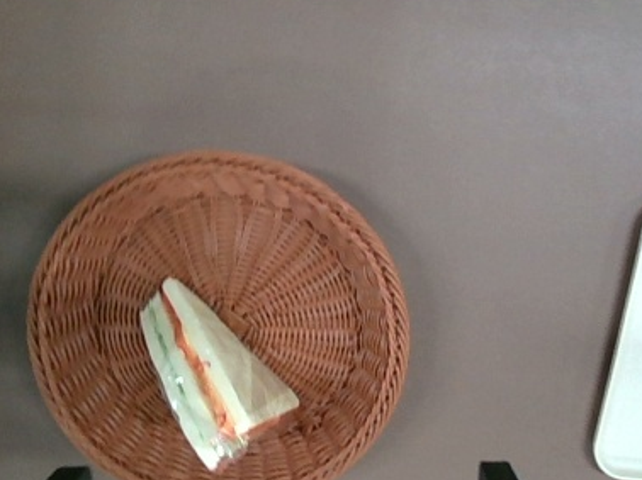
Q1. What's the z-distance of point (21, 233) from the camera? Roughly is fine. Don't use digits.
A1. five hundred fifty-seven millimetres

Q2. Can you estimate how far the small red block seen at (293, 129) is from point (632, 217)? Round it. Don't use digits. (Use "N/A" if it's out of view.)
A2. N/A

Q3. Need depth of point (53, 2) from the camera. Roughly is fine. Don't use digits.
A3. five hundred twenty-two millimetres

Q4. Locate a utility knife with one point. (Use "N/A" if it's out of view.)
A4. N/A

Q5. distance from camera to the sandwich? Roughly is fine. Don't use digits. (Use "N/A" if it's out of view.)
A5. four hundred seventy-six millimetres

